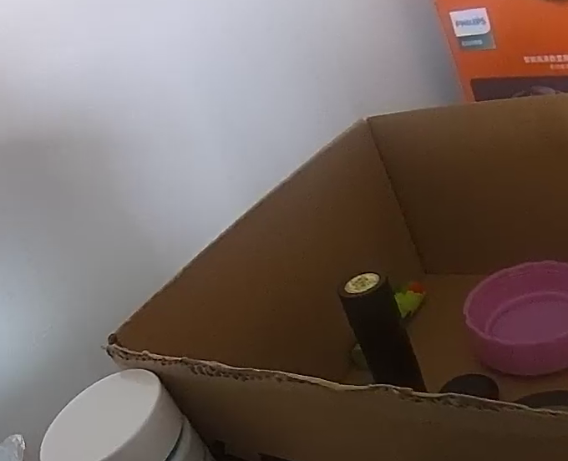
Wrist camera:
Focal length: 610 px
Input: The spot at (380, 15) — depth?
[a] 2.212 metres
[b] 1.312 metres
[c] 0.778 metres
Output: b
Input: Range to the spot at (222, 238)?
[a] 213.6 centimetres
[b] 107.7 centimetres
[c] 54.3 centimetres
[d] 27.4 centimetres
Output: d
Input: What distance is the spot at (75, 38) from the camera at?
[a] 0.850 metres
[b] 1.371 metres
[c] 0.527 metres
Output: a
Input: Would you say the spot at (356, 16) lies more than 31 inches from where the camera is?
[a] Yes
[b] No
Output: a
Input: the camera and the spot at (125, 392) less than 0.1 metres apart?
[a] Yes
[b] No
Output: b
